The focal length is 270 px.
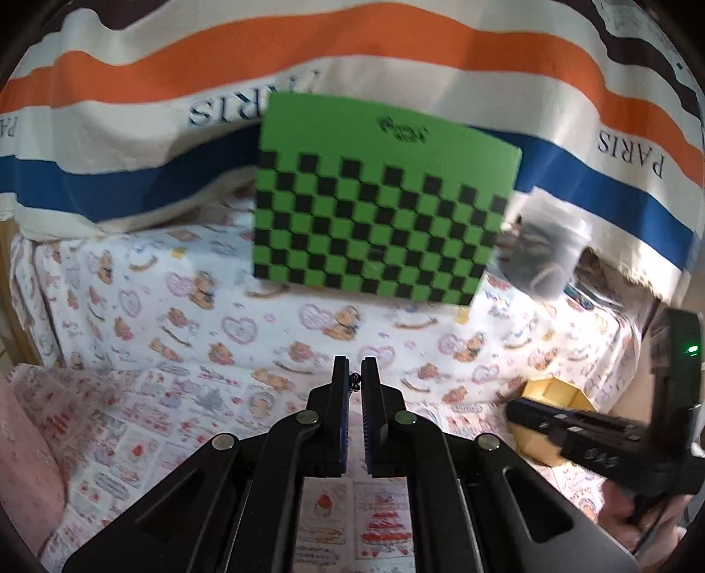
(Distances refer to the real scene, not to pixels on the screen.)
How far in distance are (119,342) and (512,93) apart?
1.707 feet

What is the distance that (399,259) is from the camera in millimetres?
182

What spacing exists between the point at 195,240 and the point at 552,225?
0.356m

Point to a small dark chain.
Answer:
[354, 380]

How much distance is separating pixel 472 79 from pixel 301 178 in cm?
24.7

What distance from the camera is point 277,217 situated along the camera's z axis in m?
0.166

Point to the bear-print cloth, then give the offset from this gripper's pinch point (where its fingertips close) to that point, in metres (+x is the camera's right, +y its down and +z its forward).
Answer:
(176,309), offset (-0.167, -0.020, 0.091)

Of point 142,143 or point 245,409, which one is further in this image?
point 245,409

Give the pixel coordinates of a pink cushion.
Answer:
(22, 463)

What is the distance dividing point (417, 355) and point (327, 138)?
0.205 meters

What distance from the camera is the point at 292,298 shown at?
220mm

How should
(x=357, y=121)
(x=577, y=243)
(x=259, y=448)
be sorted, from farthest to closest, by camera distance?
(x=577, y=243) → (x=357, y=121) → (x=259, y=448)

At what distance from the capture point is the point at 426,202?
0.162m

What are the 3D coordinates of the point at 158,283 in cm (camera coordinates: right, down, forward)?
(-18.0, -1.0, 20.7)

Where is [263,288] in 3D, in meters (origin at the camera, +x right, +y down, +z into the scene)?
(-0.072, -0.005, 0.215)

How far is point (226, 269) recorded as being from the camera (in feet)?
0.682

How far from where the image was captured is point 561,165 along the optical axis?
0.219 m

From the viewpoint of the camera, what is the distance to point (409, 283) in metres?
0.192

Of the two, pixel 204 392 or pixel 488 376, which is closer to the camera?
pixel 204 392

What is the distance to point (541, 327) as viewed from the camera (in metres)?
0.242
